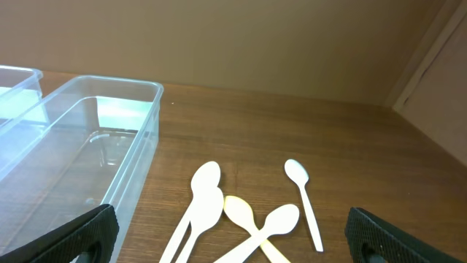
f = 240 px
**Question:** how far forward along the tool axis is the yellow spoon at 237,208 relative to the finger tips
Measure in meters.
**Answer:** 0.165 meters

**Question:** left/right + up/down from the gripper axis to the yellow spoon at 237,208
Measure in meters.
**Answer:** 0.007 meters to the right, 0.147 meters down

